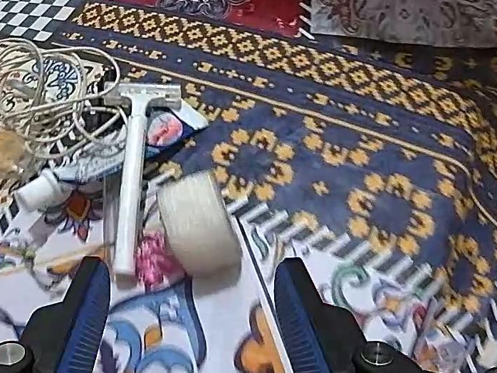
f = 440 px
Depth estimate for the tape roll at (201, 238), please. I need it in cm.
16.3
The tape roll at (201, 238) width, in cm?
2.5
